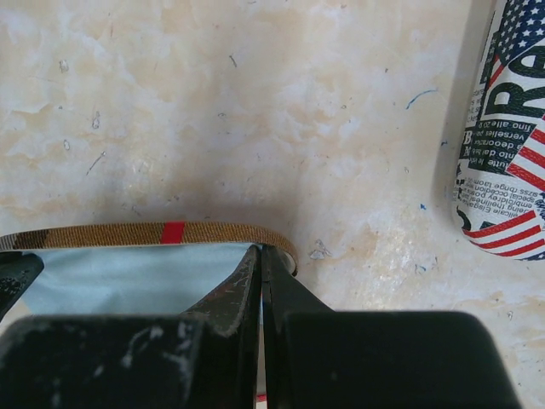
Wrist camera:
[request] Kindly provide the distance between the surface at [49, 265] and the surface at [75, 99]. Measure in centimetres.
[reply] Just about 10.0 cm.
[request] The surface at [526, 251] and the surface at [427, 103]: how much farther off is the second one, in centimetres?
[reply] It's 2.6 cm deeper.
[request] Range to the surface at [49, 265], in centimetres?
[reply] Roughly 17.4 cm.
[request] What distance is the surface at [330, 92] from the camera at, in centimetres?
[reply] I'd estimate 18.2 cm.
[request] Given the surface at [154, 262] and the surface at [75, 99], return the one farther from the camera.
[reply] The surface at [75, 99] is deeper.
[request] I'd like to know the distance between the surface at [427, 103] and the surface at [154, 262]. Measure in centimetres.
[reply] ~16.5 cm
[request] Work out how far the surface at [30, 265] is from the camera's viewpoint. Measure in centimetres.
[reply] Around 16.7 cm.
